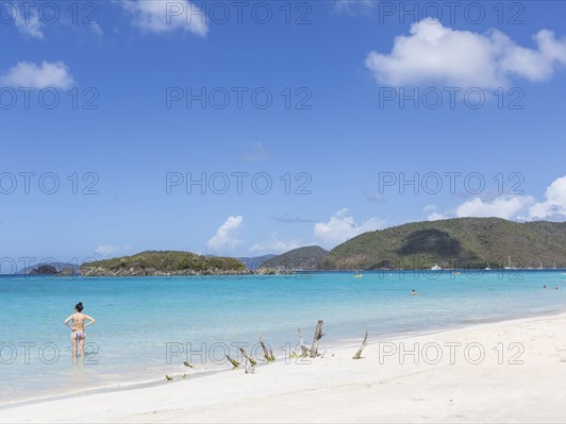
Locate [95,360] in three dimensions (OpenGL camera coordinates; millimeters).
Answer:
(-6011, -4772, -18087)

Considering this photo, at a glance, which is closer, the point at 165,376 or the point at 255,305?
the point at 165,376

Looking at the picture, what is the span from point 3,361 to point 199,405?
1002 cm

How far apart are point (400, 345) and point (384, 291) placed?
50348mm

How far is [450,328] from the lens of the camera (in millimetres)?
26005

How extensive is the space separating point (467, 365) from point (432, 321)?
53.2 feet

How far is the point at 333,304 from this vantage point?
45.0 meters

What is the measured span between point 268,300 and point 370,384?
40378mm

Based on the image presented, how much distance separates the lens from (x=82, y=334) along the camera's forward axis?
18884mm

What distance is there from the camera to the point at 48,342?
22745mm

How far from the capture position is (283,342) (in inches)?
861

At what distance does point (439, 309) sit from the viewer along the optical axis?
3878 centimetres

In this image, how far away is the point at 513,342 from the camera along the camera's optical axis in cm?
1763

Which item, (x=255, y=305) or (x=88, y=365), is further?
(x=255, y=305)

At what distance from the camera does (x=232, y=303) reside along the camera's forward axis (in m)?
48.0

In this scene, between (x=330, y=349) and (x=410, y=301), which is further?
(x=410, y=301)

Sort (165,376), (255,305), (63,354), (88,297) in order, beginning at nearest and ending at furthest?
(165,376)
(63,354)
(255,305)
(88,297)

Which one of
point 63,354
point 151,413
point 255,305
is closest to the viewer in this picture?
point 151,413

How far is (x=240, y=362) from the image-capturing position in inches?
675

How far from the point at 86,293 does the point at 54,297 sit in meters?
8.48

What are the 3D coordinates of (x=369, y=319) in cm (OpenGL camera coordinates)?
(480, -596, -3166)

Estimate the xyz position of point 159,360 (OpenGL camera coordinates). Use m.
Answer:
(-3.91, -4.70, -17.87)

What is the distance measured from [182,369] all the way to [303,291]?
55491 millimetres
